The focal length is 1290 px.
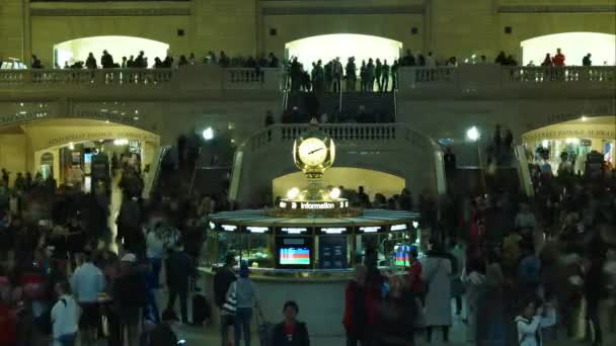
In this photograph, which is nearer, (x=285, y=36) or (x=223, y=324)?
(x=223, y=324)

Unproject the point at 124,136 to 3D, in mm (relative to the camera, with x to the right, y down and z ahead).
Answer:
(-5657, -1138, 39656)

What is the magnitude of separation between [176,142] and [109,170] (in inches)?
86.8

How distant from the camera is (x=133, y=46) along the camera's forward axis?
1731 inches

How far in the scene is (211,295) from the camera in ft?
58.1

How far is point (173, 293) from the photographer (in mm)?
17219

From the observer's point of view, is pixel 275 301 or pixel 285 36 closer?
pixel 275 301

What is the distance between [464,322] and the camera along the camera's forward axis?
695 inches

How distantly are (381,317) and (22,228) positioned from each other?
29.5 feet

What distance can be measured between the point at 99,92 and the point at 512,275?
22.7m

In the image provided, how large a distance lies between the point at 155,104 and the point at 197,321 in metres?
19.9

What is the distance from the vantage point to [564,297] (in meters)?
15.9

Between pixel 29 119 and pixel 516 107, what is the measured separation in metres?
13.9

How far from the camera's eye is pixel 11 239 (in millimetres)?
19266

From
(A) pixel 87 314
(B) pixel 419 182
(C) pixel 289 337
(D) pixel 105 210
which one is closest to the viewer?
(C) pixel 289 337

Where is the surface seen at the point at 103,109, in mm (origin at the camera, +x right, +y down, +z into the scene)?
(-5805, -1801, 36656)

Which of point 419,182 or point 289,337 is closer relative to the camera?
point 289,337

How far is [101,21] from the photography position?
42.3 m

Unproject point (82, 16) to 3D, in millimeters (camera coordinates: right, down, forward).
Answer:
(-7399, -5138, 42312)

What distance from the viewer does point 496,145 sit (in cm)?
3322

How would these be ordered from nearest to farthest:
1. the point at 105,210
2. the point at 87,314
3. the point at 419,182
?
1. the point at 87,314
2. the point at 105,210
3. the point at 419,182

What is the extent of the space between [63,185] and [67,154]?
1140cm

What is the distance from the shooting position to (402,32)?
41.9 metres
